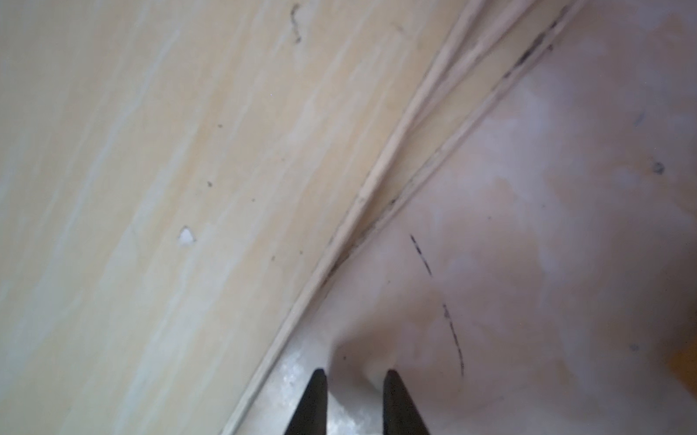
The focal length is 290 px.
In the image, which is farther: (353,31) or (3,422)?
(3,422)

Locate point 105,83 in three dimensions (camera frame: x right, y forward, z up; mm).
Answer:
(-79, 96, 41)

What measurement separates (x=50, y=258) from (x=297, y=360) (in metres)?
0.093

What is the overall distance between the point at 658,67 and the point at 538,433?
11.1 centimetres

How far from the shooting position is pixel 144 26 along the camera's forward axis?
94 millimetres

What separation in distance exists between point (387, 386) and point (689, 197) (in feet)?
0.341

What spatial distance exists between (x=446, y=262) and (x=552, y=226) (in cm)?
3.3

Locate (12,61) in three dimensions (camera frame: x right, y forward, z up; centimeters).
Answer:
(-11.4, 10.0, 4.9)

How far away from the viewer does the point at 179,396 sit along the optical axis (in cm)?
10.0

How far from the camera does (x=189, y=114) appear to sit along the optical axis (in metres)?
0.093

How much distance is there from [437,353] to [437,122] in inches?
2.71

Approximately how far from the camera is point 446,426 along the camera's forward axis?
0.097 metres

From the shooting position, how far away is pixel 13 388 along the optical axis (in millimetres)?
107

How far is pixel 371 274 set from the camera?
0.321ft

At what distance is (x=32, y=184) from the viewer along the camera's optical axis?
10.2 cm

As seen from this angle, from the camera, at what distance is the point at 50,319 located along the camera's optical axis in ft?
0.340

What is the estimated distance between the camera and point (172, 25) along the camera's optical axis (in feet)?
0.303

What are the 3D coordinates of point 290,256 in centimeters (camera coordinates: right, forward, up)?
(-1.8, 9.2, -1.1)

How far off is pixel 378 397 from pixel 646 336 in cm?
8.5
